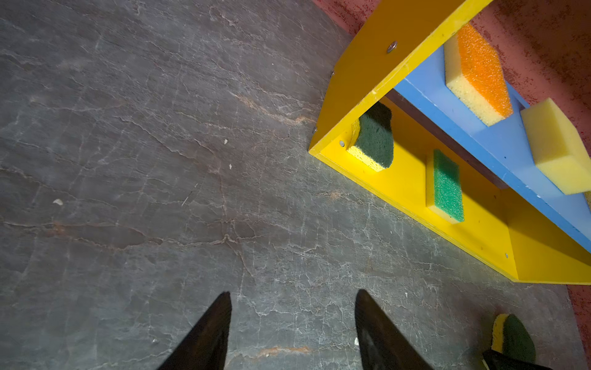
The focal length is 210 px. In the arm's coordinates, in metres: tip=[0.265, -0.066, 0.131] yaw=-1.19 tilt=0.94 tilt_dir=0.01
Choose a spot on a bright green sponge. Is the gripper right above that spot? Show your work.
Bright green sponge: pixel (444, 188)
Spot straight below the gripper: (232, 289)
Offset right in the image ≈ 0.341 m
Offset up in the image ≈ 0.138 m
Image right, in the arm's axes = (cos(yaw), sin(yaw)) = (cos(-1.19), sin(-1.19)) = (0.372, -0.928)
Image up, in the arm's axes = (-sin(yaw), cos(yaw)) = (0.928, 0.372)
Move = offset right × image right + offset up × image up = 0.341 × (0.372, -0.928) + 0.138 × (0.928, 0.372) = (0.255, -0.265) m
Target = tip + move = (0.265, -0.066) + (0.255, -0.265) = (0.520, -0.331) m
Distance to move = √(0.255² + (-0.265)²) = 0.368 m
Lined up (within 0.02 m)? 0.368 ≥ 0.02, so no
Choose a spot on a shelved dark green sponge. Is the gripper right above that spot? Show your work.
Shelved dark green sponge: pixel (372, 140)
Spot straight below the gripper: (232, 289)
Offset right in the image ≈ 0.178 m
Offset up in the image ≈ 0.181 m
Image right, in the arm's axes = (cos(yaw), sin(yaw)) = (cos(-1.19), sin(-1.19)) = (0.372, -0.928)
Image up, in the arm's axes = (-sin(yaw), cos(yaw)) = (0.928, 0.372)
Move = offset right × image right + offset up × image up = 0.178 × (0.372, -0.928) + 0.181 × (0.928, 0.372) = (0.234, -0.098) m
Target = tip + move = (0.265, -0.066) + (0.234, -0.098) = (0.499, -0.164) m
Distance to move = √(0.234² + (-0.098)²) = 0.254 m
Lined up (within 0.02 m)? 0.254 ≥ 0.02, so no
